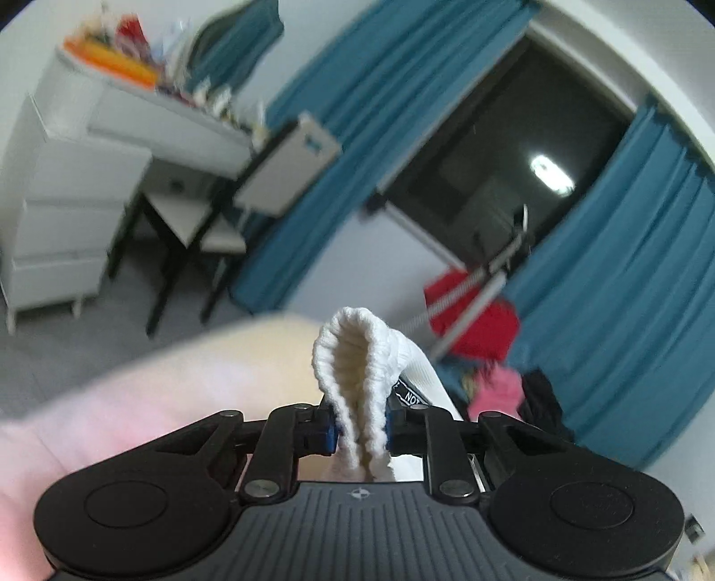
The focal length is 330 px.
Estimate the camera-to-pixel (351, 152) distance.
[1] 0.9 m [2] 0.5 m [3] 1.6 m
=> [3]
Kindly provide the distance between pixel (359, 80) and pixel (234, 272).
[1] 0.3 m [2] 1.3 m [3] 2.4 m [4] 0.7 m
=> [2]
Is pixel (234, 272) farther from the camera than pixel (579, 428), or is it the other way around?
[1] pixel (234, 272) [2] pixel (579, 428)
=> [2]
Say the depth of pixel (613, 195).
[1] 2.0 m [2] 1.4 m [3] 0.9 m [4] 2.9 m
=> [2]
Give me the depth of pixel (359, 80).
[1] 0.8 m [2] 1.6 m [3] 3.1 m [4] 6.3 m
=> [2]
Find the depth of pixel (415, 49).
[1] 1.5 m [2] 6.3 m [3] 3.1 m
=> [1]
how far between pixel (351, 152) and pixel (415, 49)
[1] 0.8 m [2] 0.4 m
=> [1]
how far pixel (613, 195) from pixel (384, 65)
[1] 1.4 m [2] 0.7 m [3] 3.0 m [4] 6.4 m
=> [1]
